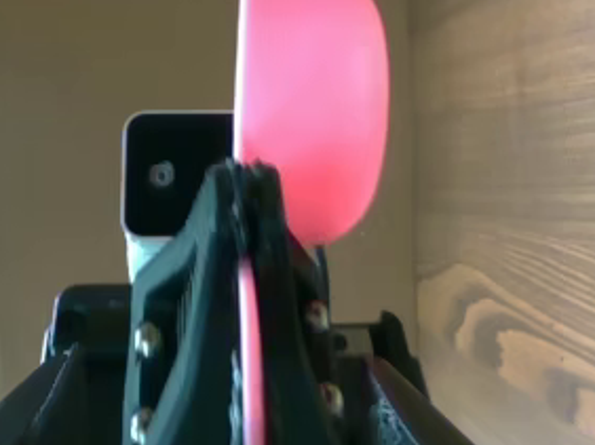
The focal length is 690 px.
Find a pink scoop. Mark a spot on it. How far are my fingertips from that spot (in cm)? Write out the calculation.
Where the fingertips would meet: at (217, 389), depth ≈ 9.5 cm
Pink scoop: at (313, 62), depth ≈ 14.4 cm
Forward = object depth - fingertip depth = 14.4 - 9.5 = 4.9 cm
Right of the fingertips ≈ 2.0 cm
Down from the fingertips ≈ -5.1 cm
Total distance = √(forward² + right² + down²) = √(4.9² + 2.0² + (-5.1)²) = 7.3 cm
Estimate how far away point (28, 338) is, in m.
0.858
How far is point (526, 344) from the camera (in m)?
0.623
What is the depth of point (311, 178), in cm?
13.8
